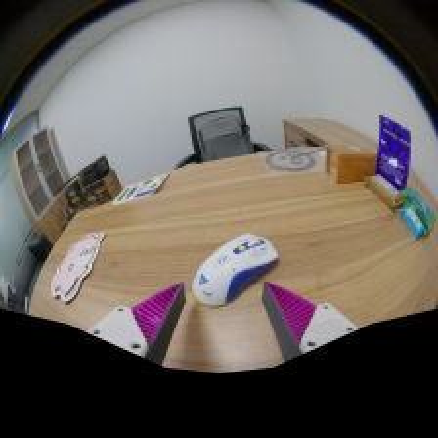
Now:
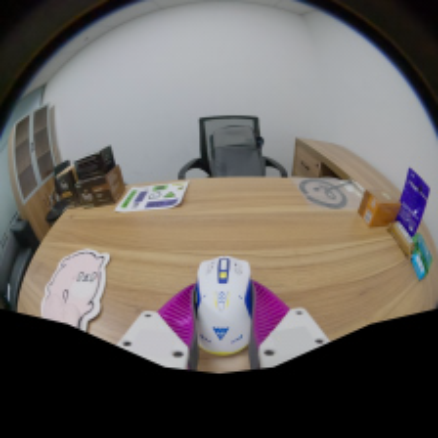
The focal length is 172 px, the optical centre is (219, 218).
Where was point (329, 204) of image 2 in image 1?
[292, 168]
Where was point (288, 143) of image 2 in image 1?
[279, 126]
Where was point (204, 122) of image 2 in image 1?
[193, 120]
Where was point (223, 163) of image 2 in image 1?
[214, 154]
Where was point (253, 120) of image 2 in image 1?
[237, 110]
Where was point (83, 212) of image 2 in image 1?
[89, 211]
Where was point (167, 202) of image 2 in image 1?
[150, 190]
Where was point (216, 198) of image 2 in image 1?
[187, 181]
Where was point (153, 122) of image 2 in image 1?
[149, 128]
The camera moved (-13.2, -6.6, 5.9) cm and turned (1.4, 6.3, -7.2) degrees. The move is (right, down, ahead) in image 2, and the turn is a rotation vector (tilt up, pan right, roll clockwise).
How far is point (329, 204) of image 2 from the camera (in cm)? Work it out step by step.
In image 1: (292, 168)
Lens distortion: too large to triangulate
Depth by eye ≈ 39.8 cm
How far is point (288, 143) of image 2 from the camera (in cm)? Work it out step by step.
In image 1: (279, 126)
Lens distortion: too large to triangulate
Depth by eye ≈ 143.1 cm
